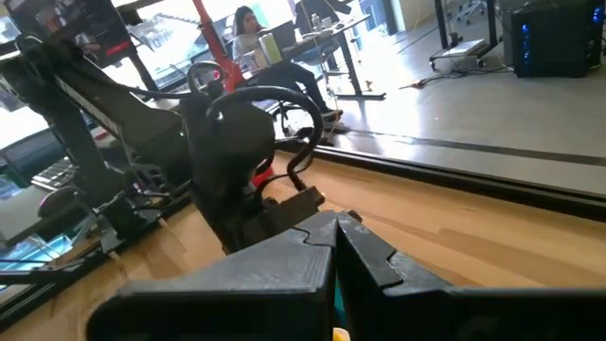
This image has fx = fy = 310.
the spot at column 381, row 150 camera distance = 2.34 m
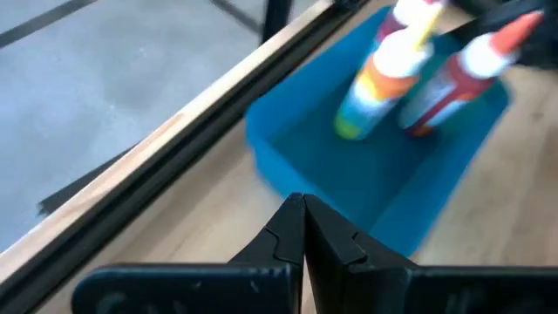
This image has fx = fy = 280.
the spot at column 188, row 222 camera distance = 0.20 m
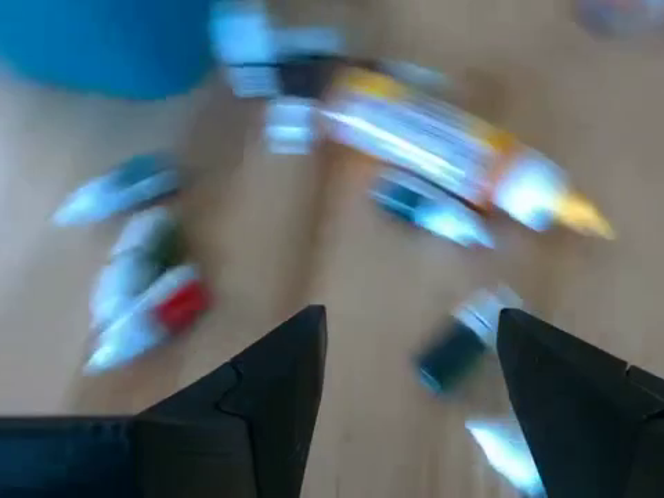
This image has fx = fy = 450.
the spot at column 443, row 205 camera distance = 0.18 m
